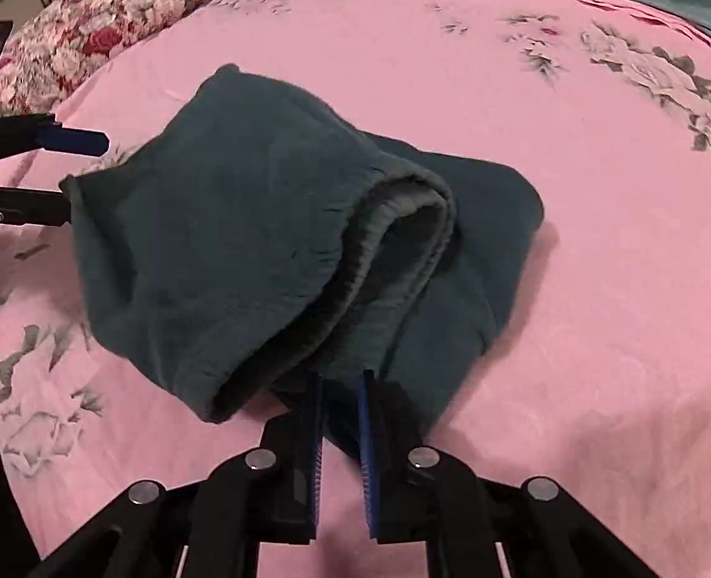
State how much farther from the camera the spot at pixel (561, 157) is than the spot at pixel (595, 379). Roughly is fine. 0.07 metres
What's nearer the camera in this picture, the spot at pixel (265, 483) or the spot at pixel (607, 469)? The spot at pixel (265, 483)
How far does the spot at pixel (415, 251) lie from the point of view of this shot? Roughly is fine. 0.13 metres
how far is it the spot at pixel (352, 428) to the spot at pixel (561, 157)
Roughly is fine. 0.19 metres
Depth reading at the spot at pixel (352, 428)? Roughly is fine. 0.12 metres
What's the z-distance of the spot at pixel (182, 465) from the camera? Roughly is fine. 0.13 metres
From the spot at pixel (595, 379), how far is the spot at pixel (607, 469)? Roughly is fine. 0.04 metres
